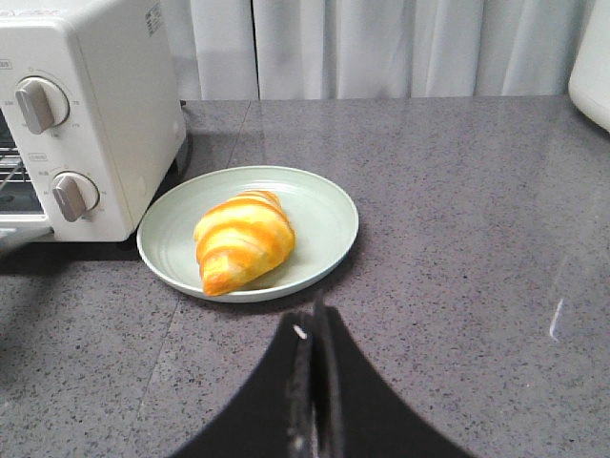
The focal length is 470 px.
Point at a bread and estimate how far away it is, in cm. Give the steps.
Location: (244, 238)
Opposite edges: (198, 261), (286, 216)
Apparent span = √((286 − 198)² + (261 − 216)²) = 99 px
Actual span ≈ 7.8 cm
Distance = focal length × actual span / apparent span = 470 × 7.8 / 99 = 37.0 cm
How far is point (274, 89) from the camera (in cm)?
73.1
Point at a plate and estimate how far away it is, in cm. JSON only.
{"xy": [320, 210], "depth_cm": 46.1}
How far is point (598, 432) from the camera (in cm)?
28.0
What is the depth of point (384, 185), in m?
0.52
